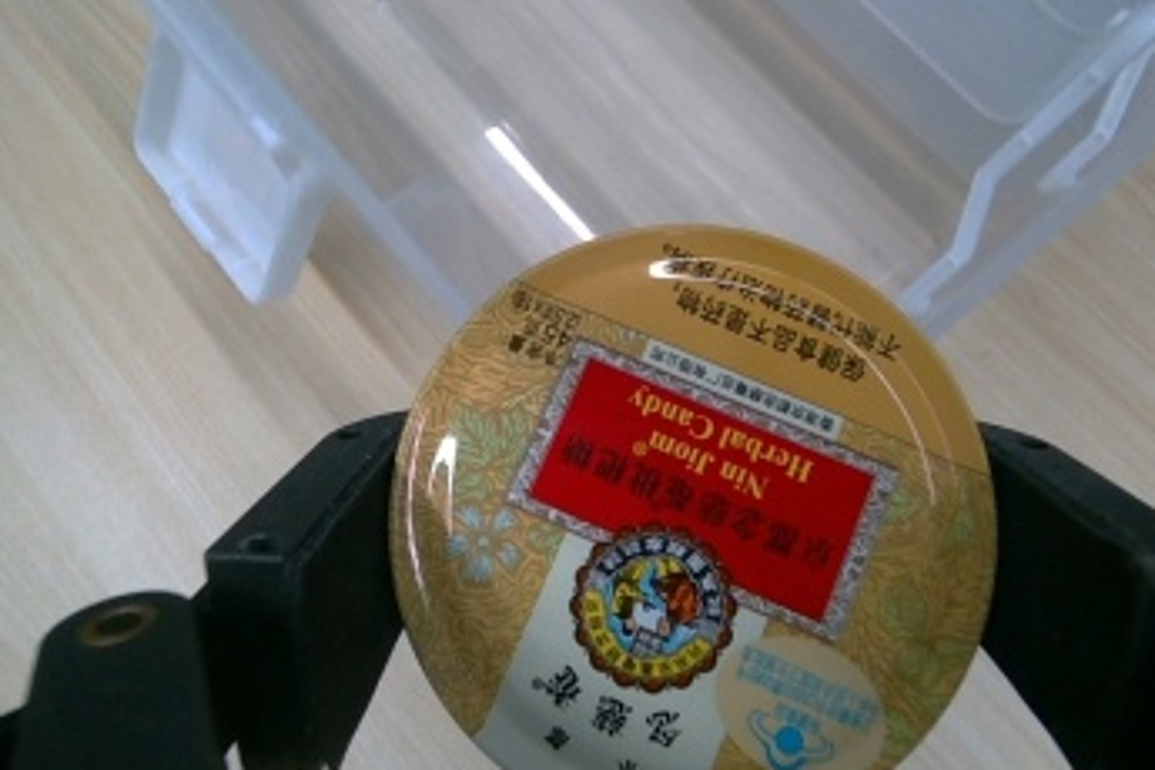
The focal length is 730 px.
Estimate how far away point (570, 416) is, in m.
0.08
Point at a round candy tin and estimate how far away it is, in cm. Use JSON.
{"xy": [698, 510], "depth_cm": 7.8}
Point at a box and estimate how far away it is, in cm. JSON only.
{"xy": [898, 132], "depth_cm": 30.0}
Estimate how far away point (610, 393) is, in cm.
8.0
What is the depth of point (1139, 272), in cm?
29.0
